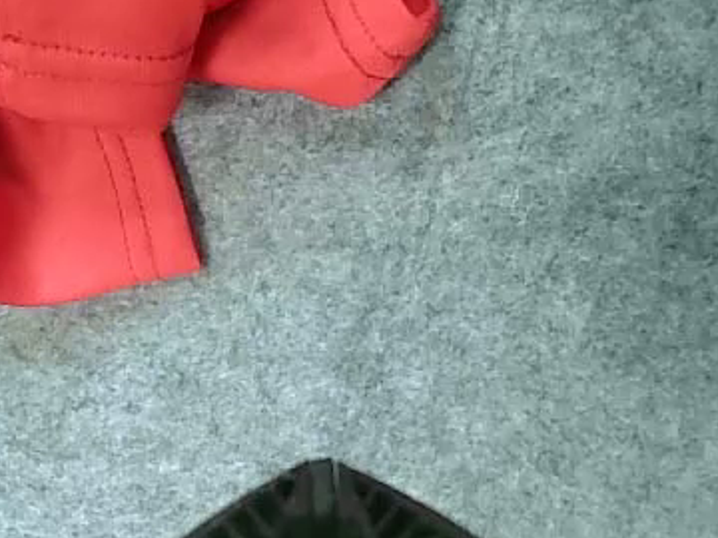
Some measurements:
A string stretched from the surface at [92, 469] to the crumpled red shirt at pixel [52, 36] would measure 4.7 in.
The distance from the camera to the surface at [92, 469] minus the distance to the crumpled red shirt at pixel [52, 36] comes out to 2.1 in.
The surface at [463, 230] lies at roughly 9.0 in from the camera.
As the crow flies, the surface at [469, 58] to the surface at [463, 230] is 1.7 in.
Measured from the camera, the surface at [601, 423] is 8.8 in away.
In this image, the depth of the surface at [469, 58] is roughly 8.9 in.
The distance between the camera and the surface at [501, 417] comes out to 9.0 in.
